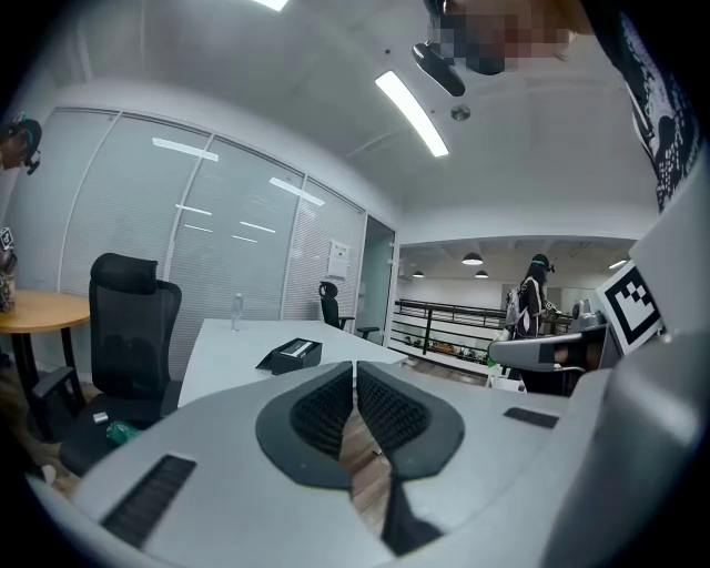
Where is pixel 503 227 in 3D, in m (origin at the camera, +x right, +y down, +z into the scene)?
(2.220, -0.798, 1.893)

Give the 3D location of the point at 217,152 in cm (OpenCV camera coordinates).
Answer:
(-126.6, -123.1, 107.9)

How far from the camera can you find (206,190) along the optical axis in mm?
1084

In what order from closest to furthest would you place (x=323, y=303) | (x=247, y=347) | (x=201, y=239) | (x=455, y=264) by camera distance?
1. (x=247, y=347)
2. (x=201, y=239)
3. (x=323, y=303)
4. (x=455, y=264)

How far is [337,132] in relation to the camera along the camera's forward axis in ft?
6.64

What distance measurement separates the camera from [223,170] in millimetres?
1153

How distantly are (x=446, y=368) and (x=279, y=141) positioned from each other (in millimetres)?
4143

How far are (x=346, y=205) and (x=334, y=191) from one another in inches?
10.78

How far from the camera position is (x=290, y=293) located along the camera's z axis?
171.5 centimetres

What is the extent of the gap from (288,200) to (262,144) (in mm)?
717

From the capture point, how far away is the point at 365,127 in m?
1.99

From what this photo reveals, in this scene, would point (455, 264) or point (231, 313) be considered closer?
point (231, 313)

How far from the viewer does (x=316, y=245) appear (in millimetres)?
1930

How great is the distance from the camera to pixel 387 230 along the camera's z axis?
3031 millimetres

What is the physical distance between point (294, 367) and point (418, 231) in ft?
10.09

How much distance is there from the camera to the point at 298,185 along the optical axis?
5.642 ft

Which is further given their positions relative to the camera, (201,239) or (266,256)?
(266,256)

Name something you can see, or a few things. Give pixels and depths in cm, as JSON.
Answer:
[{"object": "holder", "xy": [291, 354], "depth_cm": 54.8}]
